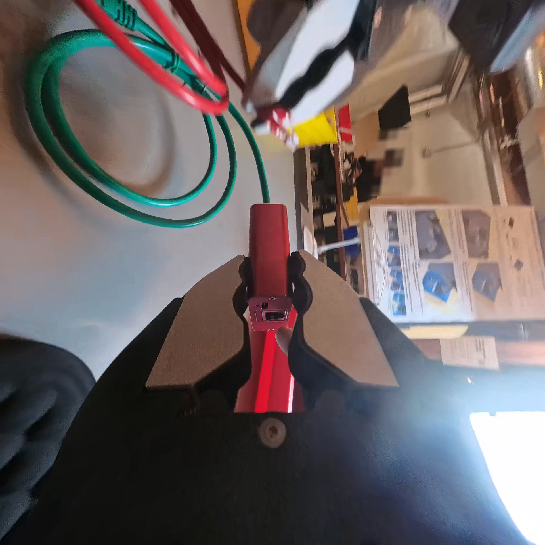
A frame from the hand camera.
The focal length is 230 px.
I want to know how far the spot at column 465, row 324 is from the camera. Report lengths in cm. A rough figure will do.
The spot at column 465, row 324 sits about 53 cm away.
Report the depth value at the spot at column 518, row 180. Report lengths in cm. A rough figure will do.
About 302 cm.
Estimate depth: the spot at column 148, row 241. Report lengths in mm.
About 170 mm.
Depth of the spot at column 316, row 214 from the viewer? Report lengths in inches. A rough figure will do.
About 88 in from the camera.
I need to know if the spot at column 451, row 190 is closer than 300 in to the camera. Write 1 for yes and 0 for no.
1
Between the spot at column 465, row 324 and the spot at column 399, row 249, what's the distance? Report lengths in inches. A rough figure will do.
It's about 9 in.
